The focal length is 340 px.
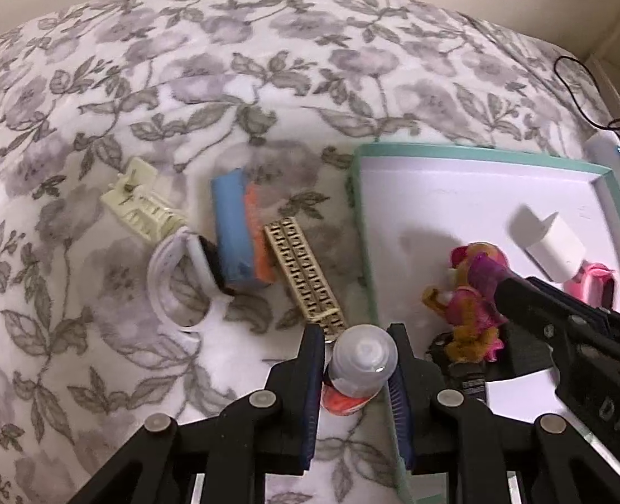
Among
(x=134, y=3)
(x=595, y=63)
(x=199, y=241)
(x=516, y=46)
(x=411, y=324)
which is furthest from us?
(x=595, y=63)

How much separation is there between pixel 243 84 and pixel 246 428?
0.821 ft

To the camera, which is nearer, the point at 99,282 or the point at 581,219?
the point at 99,282

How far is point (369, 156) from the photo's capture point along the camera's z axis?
8.74 inches

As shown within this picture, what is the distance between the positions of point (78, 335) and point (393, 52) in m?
0.360

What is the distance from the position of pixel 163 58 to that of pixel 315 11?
0.549ft

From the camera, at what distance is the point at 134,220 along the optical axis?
207 mm

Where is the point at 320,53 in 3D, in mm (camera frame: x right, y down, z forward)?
(5, -183, 279)

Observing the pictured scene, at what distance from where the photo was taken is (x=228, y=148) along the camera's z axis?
9.28 inches

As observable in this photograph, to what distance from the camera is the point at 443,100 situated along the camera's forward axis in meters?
0.276

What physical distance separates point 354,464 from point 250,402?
13.7cm

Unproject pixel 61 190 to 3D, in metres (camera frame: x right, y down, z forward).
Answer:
(-0.196, -0.046, 0.213)

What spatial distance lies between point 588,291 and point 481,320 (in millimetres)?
156

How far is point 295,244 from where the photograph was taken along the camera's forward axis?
203 mm

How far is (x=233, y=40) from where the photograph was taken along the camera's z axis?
0.277 metres

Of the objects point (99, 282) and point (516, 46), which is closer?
point (99, 282)

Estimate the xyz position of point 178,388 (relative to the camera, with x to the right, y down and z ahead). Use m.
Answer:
(-0.079, 0.080, 0.181)

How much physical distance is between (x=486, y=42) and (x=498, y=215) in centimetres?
26.3

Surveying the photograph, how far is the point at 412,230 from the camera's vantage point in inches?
8.92

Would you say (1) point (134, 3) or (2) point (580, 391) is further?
(1) point (134, 3)

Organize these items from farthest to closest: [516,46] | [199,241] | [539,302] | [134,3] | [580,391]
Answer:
[516,46] > [134,3] > [199,241] > [539,302] > [580,391]

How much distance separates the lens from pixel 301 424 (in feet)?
0.248

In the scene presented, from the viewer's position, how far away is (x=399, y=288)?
212 millimetres
